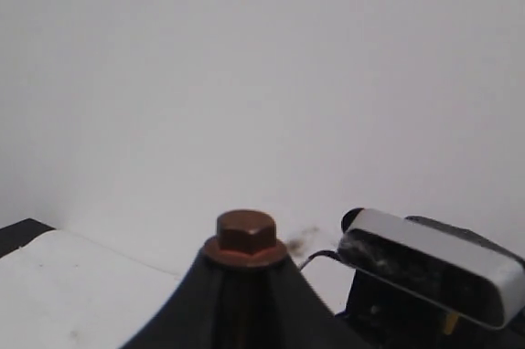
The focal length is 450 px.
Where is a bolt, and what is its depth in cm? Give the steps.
Pixel: (247, 232)
Opposite edges: (217, 232), (275, 232)
Span in the image = 275 - 217 = 58 px
Real span ≈ 1.4 cm
Distance from the camera = focal length × real span / span in the image = 450 × 1.4 / 58 = 10.9 cm
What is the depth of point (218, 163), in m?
0.630
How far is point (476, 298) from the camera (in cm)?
19.2
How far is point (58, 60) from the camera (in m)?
0.665
